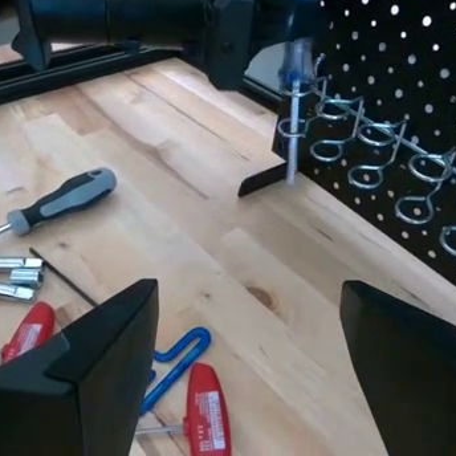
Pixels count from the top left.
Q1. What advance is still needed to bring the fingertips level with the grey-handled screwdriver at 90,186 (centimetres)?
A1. 28.2 cm.

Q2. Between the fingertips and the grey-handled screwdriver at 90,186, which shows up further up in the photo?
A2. The grey-handled screwdriver at 90,186.

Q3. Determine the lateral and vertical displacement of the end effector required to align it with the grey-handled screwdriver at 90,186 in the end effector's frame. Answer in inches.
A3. Left by 4.8 in, then down by 2.1 in.

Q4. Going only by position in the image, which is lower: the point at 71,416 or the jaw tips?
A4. The point at 71,416.

